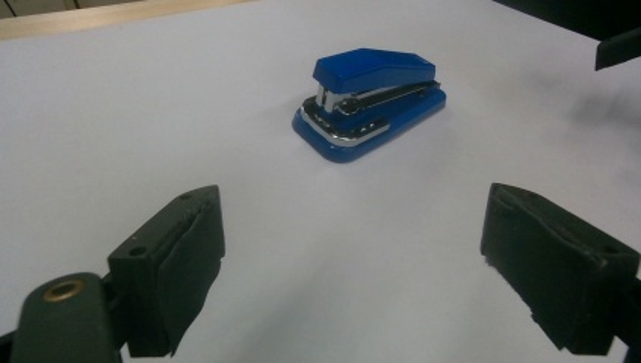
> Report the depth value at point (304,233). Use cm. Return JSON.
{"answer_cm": 17.8}
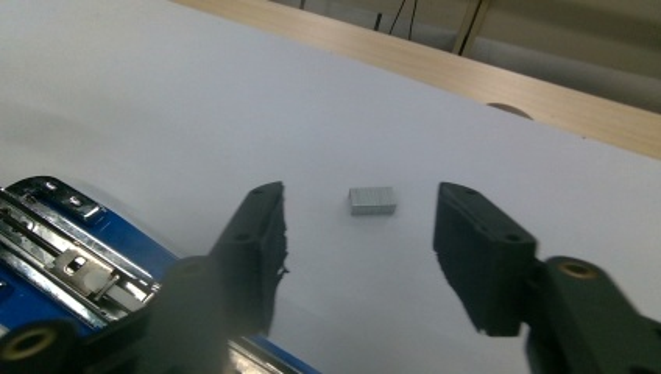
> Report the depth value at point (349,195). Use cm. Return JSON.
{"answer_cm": 18.4}
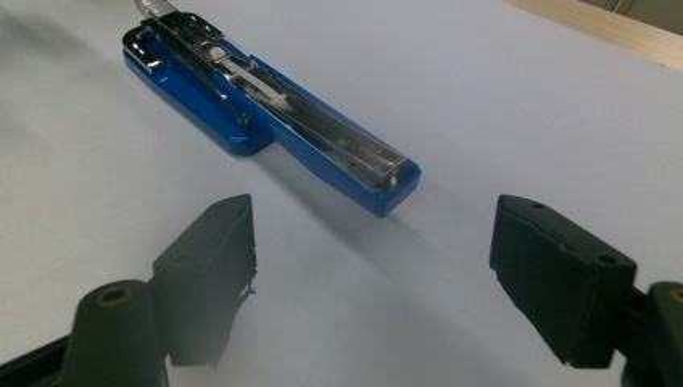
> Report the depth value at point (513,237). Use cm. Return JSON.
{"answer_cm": 8.6}
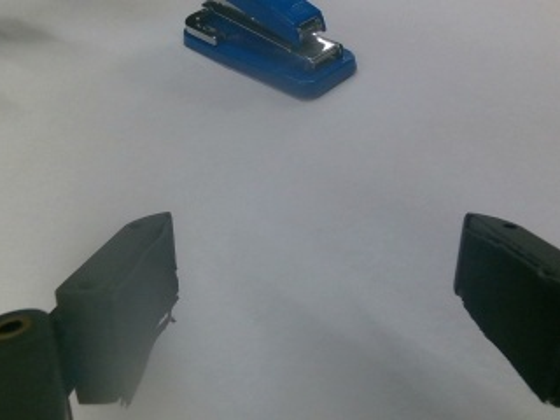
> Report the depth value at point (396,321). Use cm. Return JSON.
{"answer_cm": 13.5}
